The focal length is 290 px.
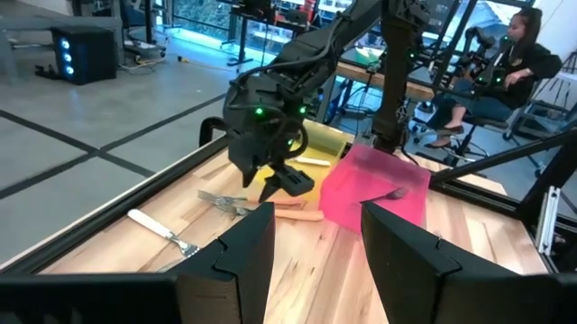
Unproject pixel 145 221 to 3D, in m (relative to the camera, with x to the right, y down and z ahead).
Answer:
(-0.229, 0.090, 0.455)

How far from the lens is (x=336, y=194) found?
52.9 cm

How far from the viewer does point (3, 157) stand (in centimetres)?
174.0

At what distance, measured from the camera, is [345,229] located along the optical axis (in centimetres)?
54.4

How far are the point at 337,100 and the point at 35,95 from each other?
272.3cm

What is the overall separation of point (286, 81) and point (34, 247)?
1.310 feet

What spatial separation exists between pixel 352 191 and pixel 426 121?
243.0 cm

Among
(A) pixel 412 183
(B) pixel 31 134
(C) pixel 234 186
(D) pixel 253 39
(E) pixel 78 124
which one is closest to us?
(C) pixel 234 186

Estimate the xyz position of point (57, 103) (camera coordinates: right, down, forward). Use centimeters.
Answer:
(-194.8, -50.7, 239.9)

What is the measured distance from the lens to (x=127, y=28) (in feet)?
12.75

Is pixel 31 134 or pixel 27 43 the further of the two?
pixel 27 43

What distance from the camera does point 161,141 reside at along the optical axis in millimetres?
2235

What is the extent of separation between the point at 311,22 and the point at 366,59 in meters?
2.00

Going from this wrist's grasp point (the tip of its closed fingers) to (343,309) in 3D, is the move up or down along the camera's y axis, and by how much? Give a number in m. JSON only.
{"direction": "down", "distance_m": 0.180}

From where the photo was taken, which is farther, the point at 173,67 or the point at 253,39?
the point at 253,39

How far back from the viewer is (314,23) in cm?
380.7

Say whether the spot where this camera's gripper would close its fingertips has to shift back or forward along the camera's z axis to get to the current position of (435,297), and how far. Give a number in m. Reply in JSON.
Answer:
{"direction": "back", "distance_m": 0.049}

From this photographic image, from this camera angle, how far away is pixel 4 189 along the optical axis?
1530mm

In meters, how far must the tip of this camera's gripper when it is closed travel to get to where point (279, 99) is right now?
0.32

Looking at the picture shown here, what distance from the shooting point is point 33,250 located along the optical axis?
0.37 metres

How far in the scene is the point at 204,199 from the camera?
0.54 meters

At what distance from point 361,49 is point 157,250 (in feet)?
7.76

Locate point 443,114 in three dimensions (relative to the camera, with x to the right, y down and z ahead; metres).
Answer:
(1.314, -0.435, 2.517)

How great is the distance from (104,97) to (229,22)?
278.4cm

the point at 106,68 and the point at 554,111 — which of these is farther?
the point at 554,111

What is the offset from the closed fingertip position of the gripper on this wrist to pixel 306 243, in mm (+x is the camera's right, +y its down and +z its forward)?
(14, 114, 383)

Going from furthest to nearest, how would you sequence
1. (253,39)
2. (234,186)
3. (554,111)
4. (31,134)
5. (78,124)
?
(253,39) > (554,111) > (78,124) > (31,134) > (234,186)
